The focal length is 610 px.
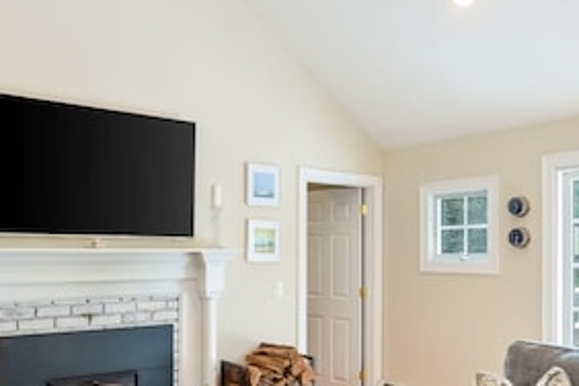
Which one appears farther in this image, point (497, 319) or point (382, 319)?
point (382, 319)

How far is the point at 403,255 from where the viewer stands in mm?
5500

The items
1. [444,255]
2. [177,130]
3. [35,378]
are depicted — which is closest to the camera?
[35,378]

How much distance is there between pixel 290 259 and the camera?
4991 mm

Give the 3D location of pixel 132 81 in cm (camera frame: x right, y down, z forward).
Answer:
(-108, -76, 426)

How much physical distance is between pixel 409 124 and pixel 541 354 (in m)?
2.63

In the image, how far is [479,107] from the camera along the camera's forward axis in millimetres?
4707

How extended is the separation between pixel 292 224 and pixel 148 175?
4.37ft

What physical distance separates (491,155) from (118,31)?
9.65 ft

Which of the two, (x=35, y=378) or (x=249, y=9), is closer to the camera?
(x=35, y=378)

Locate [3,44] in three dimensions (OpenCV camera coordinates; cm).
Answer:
(-174, -90, 377)

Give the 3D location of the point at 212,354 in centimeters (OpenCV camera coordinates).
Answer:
(-55, 115, 429)

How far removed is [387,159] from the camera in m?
5.76

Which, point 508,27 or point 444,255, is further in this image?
point 444,255

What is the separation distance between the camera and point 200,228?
178 inches

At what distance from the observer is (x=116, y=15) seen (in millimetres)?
4206

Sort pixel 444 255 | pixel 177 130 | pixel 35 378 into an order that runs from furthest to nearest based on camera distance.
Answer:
pixel 444 255
pixel 177 130
pixel 35 378

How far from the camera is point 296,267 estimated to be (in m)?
5.03

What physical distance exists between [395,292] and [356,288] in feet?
1.21

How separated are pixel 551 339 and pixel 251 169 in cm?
253

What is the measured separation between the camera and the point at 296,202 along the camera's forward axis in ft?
16.6

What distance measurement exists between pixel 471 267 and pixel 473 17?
2.00 metres

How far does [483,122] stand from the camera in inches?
190
